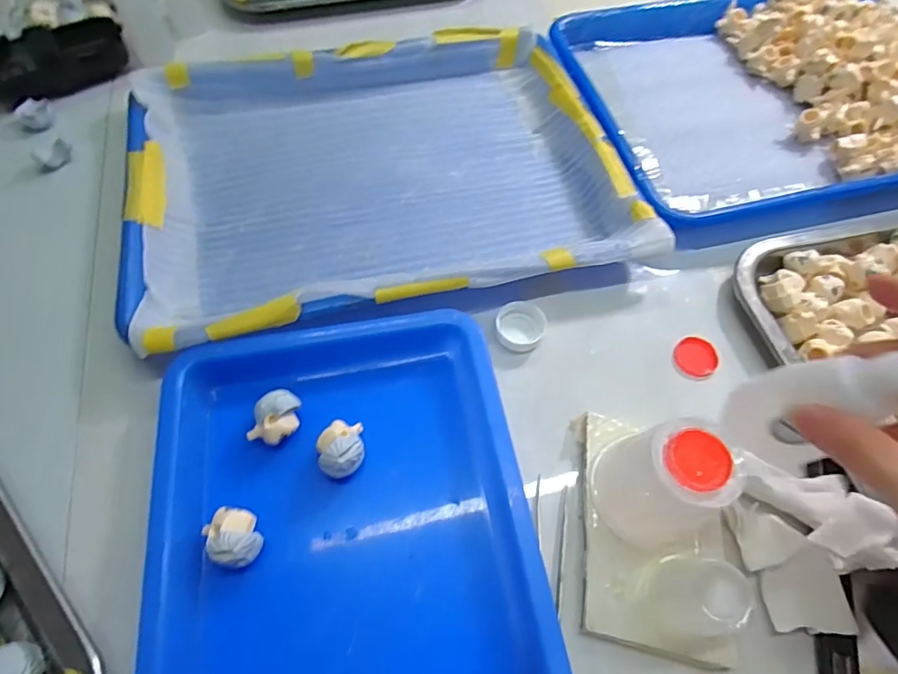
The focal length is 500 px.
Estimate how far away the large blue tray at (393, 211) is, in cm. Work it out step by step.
Edges: (115, 323), (657, 214)
Actual size ≈ 39.6 cm
Apparent size = sqrt((657 - 115)^2 + (323 - 214)^2) = 553 px
Distance from the camera = focal length * actual size / apparent size = 500 * 39.6 / 553 = 35.8 cm
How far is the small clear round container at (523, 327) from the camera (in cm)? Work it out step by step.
Edges: (494, 325), (546, 325)
Actual size ≈ 3.3 cm
Apparent size = 546 - 494 = 52 px
Distance from the camera = focal length * actual size / apparent size = 500 * 3.3 / 52 = 31.7 cm
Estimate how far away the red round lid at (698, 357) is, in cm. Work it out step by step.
Edges: (671, 357), (718, 357)
Actual size ≈ 2.9 cm
Apparent size = 718 - 671 = 47 px
Distance from the camera = focal length * actual size / apparent size = 500 * 2.9 / 47 = 30.9 cm
